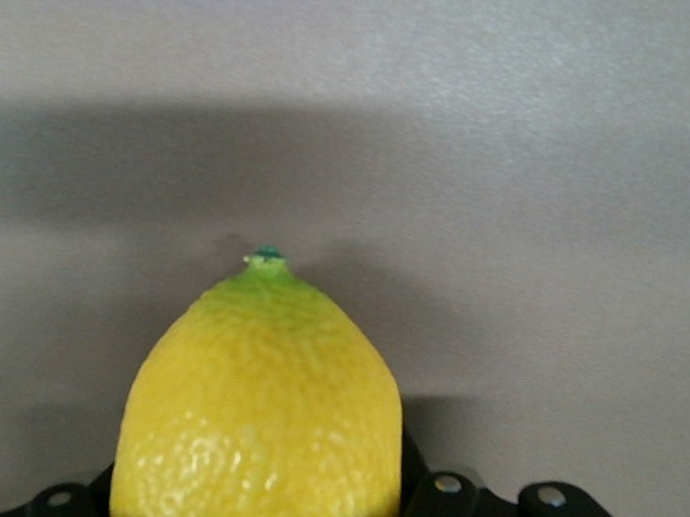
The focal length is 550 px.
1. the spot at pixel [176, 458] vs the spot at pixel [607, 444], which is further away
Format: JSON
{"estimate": "spot at pixel [607, 444]"}
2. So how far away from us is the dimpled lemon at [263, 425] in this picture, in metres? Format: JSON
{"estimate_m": 0.099}
